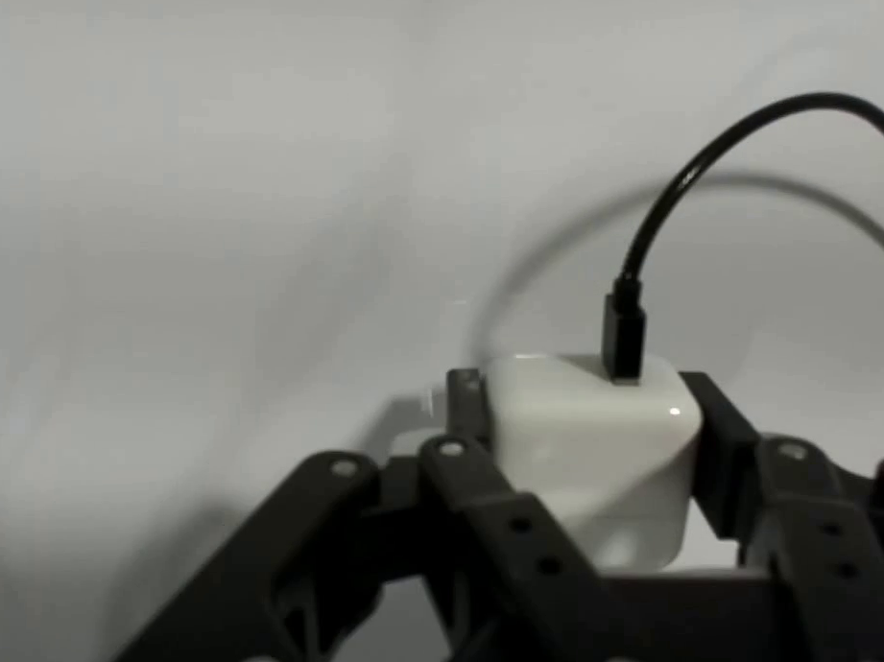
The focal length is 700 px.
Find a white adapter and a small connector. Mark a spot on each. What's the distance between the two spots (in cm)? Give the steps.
White adapter: at (593, 436), depth ≈ 14.2 cm
Small connector: at (623, 340), depth ≈ 14.7 cm
Difference across the image ≈ 2.1 cm
Depth difference = 14.7 - 14.2 = 0.5 cm
Distance = sqrt(difference across the image^2 + depth difference^2) = sqrt(2.1^2 + 0.5^2) = 2.2 cm
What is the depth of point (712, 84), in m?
0.195
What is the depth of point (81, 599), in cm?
18.4
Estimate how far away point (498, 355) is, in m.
0.196
